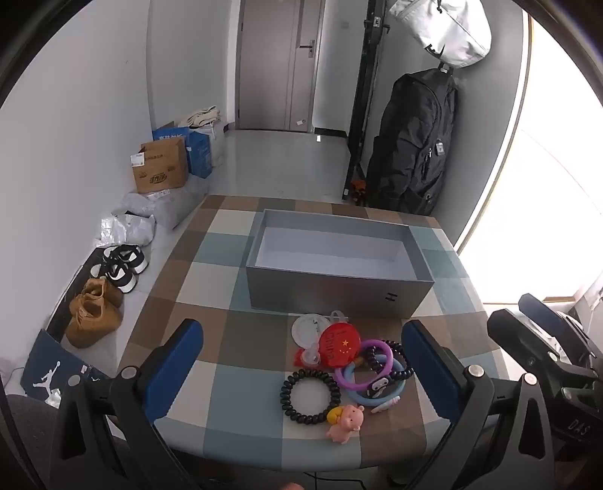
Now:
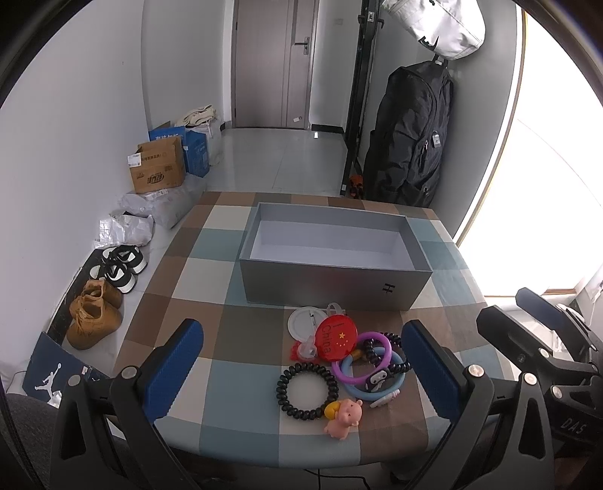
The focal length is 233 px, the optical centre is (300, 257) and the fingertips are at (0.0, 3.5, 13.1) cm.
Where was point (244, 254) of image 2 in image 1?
[250, 262]
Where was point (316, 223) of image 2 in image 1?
[319, 231]
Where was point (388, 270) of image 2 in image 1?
[391, 279]
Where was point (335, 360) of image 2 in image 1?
[338, 367]
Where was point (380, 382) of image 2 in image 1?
[381, 389]
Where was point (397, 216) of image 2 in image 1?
[401, 225]
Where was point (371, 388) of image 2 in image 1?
[372, 394]
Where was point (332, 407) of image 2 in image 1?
[335, 413]
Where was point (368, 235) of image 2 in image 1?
[370, 243]
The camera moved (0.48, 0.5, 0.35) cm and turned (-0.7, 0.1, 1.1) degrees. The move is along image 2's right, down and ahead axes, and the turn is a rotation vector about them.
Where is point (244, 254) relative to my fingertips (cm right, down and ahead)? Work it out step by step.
In image 1: (250, 262)
Lens distortion: small
Without the rotation = (250, 262) rotated by (0.7, -0.1, -1.1) degrees = (250, 260)
Disparity in x = 250 − 244 = 6 px, too small to triangulate
Depth ≈ 20.8 cm
Right of the camera = (x − centre x) × depth / focal length = (244 − 300) × 20.8 / 233 = -5.0 cm
Down from the camera = (y − centre y) × depth / focal length = (254 − 257) × 20.8 / 233 = -0.3 cm
From the fingertips = (right, down, depth) − fingertips = (-5.0, -0.3, 20.8) − (0.0, 3.5, 13.1) = (-5.0, -3.8, 7.7) cm
Between the fingers? no
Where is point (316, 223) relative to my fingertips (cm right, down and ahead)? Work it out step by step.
In image 1: (319, 231)
Lens distortion: small
Without the rotation = (319, 231) rotated by (0.7, -0.1, -1.1) degrees = (318, 228)
Disparity in y = 228 − 223 = 5 px, too small to triangulate
Depth ≈ 28.1 cm
Right of the camera = (x − centre x) × depth / focal length = (316 − 300) × 28.1 / 233 = 1.9 cm
Down from the camera = (y − centre y) × depth / focal length = (223 − 257) × 28.1 / 233 = -4.1 cm
From the fingertips = (right, down, depth) − fingertips = (1.9, -4.1, 28.1) − (0.0, 3.5, 13.1) = (1.9, -7.6, 15.0) cm
Between the fingers? no
